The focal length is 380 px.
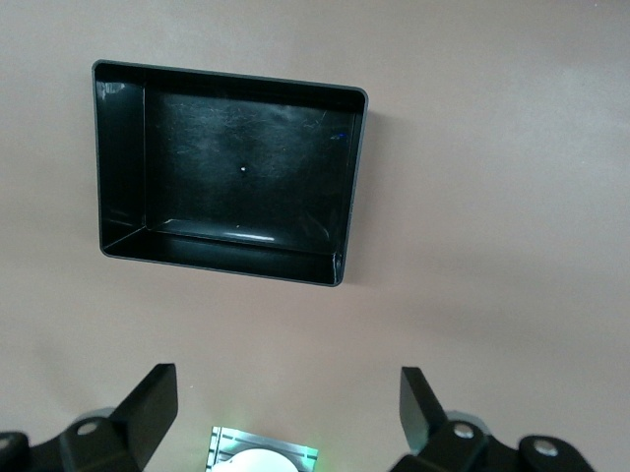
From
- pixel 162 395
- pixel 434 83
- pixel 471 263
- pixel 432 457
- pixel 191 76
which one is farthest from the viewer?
pixel 471 263

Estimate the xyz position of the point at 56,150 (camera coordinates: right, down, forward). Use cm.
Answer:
(-39.6, -13.2, 57.3)

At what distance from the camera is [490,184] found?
0.539 meters

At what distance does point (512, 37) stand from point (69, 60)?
23.92 inches

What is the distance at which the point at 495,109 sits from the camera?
51.3 centimetres

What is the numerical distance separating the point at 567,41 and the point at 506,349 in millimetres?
448

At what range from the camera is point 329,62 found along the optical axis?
20.15 inches

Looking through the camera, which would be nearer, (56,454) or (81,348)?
(56,454)

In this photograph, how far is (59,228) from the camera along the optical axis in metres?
0.605

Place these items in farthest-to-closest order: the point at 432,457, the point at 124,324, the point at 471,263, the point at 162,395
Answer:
the point at 124,324, the point at 471,263, the point at 162,395, the point at 432,457

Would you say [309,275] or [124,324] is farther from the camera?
[124,324]

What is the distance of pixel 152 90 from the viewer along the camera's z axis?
1.768 feet

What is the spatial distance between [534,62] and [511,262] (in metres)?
0.276

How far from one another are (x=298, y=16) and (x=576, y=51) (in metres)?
0.363

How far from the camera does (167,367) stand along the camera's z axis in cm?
14.2

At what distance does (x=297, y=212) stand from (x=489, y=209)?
0.279 meters

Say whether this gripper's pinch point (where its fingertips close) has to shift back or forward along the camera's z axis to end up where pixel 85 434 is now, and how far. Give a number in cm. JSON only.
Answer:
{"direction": "back", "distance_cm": 6.1}

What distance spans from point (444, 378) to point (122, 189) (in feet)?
1.888

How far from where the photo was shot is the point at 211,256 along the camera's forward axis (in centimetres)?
53.4

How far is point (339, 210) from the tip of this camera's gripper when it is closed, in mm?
414

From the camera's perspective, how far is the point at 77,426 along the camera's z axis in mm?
105

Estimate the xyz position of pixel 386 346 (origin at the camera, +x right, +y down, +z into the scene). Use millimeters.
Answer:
(112, 177, 618)

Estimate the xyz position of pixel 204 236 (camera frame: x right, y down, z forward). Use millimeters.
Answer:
(-176, -2, 591)

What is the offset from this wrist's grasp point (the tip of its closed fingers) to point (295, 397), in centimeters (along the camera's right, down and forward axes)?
(-2.7, 21.7, 49.2)

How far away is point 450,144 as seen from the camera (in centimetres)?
52.8

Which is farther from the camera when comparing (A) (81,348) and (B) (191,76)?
(A) (81,348)

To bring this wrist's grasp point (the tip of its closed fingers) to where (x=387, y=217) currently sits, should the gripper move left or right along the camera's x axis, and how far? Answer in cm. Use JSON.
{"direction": "right", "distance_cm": 11.4}
